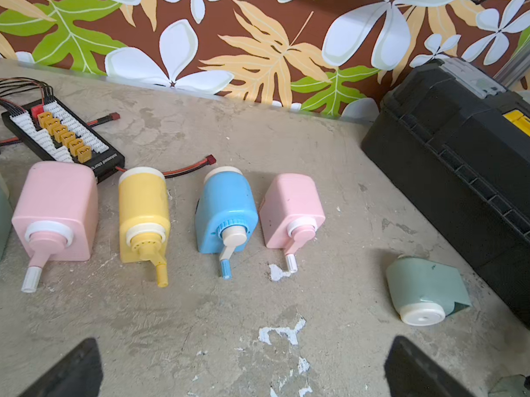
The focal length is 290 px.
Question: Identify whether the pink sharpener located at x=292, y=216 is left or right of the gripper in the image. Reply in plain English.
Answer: The pink sharpener located at x=292, y=216 lies to the gripper's right.

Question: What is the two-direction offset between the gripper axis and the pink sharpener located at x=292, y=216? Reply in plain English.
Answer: In the end effector's frame, pointing the fingers straight at the pink sharpener located at x=292, y=216 calls for a shift of 51 mm to the right and 87 mm down.

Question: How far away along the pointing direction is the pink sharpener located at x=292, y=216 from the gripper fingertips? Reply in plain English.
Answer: To be level with the pink sharpener located at x=292, y=216, the gripper must still advance 219 mm.

